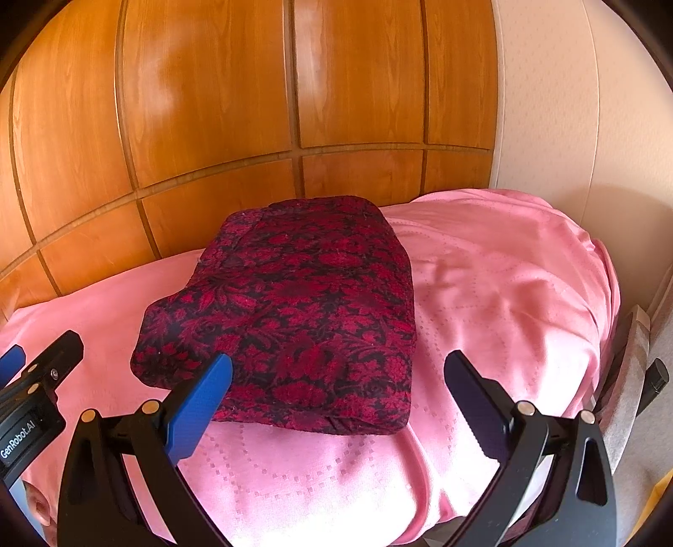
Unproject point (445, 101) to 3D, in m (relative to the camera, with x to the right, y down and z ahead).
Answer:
(0.322, -0.554, 0.609)

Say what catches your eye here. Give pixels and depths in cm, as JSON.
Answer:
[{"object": "pink embossed bedspread", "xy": [504, 294], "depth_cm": 32.8}, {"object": "garment", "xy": [290, 311], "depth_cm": 16.4}]

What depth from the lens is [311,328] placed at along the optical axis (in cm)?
16.0

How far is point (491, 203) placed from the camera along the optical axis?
596 millimetres

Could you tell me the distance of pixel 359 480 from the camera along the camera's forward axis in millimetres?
159

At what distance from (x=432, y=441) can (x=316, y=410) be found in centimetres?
11.4

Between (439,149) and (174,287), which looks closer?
(174,287)

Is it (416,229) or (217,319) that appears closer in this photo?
(217,319)

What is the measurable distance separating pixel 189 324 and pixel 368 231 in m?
0.173

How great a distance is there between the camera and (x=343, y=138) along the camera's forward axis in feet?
1.879

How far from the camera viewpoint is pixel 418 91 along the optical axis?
0.562m

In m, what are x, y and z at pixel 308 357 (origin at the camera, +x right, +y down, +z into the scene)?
(-0.019, 0.045, 0.152)

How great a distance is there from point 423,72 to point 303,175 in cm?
46.8

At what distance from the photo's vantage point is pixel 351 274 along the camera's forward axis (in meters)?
0.196

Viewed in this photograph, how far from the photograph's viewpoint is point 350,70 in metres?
0.468

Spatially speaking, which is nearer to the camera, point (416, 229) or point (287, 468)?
point (287, 468)

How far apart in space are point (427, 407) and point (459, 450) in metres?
0.052

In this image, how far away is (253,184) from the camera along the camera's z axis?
21.72 inches
